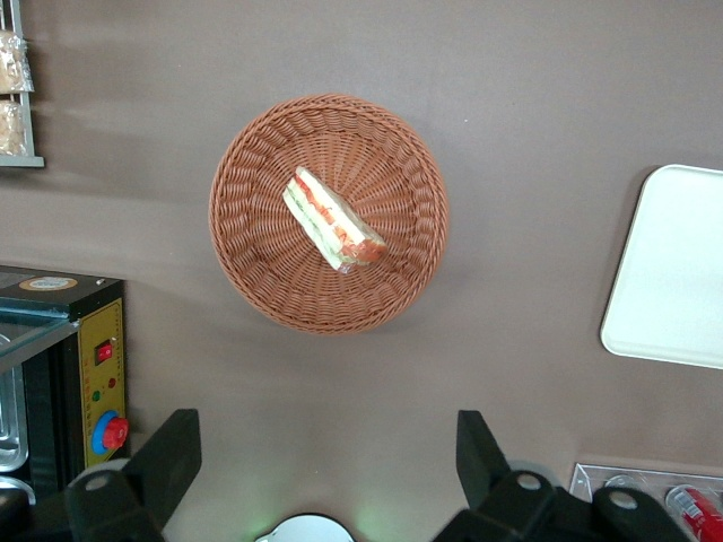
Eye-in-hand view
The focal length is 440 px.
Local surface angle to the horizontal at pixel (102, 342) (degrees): 89 deg
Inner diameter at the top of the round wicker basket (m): 0.27 m
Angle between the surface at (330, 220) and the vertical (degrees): 49 deg
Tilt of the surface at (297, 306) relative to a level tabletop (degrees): 53 deg
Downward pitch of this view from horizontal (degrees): 76 deg
